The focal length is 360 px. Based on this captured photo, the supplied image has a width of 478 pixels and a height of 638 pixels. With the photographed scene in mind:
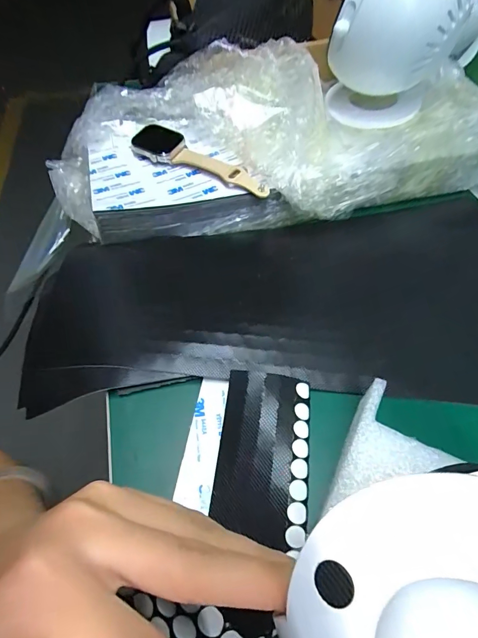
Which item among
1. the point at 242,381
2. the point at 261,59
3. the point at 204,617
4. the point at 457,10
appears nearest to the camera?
the point at 204,617

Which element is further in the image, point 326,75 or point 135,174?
point 326,75

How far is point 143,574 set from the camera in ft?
0.337

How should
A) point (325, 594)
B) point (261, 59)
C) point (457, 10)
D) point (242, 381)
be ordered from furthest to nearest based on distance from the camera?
point (261, 59), point (457, 10), point (242, 381), point (325, 594)

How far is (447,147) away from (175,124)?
23.9cm

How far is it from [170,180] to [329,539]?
0.281 meters

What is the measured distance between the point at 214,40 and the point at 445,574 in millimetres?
378

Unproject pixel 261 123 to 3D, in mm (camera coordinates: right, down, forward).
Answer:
(18, -163, 304)

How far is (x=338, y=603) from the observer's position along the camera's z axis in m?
0.087

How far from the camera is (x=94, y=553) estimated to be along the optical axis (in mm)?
102

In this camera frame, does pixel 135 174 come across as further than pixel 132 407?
Yes

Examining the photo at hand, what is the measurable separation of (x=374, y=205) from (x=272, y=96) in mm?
130

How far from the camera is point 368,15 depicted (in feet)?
0.872

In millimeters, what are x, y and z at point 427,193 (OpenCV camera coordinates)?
(169, -114, 333)

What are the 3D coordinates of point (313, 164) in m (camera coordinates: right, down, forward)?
(0.058, -0.121, 0.286)

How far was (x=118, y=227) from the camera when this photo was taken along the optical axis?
289mm

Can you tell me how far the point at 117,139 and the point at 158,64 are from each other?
9.2cm

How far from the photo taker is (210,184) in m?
0.299

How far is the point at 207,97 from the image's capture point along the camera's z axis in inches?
12.16

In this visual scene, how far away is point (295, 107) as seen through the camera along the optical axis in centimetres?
29.9

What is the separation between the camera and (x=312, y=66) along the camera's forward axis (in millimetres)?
303

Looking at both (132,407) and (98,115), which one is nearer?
(132,407)

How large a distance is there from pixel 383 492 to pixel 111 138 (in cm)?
34.9
